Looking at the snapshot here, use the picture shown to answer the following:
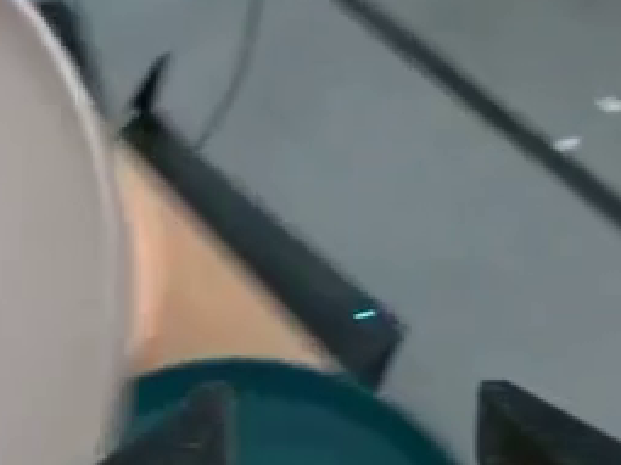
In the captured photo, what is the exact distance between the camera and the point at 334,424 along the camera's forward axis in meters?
0.300

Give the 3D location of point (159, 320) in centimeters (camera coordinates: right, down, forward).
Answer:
(-6.6, 3.9, 34.3)

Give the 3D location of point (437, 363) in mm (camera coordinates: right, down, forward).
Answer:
(235, 246, 1457)

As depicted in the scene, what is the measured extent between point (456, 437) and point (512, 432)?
4.441ft

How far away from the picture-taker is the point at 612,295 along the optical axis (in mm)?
1575

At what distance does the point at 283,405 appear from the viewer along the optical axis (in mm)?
303

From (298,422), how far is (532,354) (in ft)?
4.163

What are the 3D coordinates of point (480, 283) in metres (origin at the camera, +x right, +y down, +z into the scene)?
(0.337, 0.103, 1.564)

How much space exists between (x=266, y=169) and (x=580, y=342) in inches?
28.51

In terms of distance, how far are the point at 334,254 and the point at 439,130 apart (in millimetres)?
420

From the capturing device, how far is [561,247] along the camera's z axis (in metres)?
1.630

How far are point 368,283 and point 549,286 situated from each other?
0.363m

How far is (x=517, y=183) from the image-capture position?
171.6cm

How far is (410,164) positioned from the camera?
1.723 metres

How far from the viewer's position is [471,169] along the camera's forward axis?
1.728 meters

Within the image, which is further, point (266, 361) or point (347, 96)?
point (347, 96)

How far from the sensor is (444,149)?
1.753 m

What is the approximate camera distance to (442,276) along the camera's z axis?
1.568 metres

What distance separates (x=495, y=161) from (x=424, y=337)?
0.477m
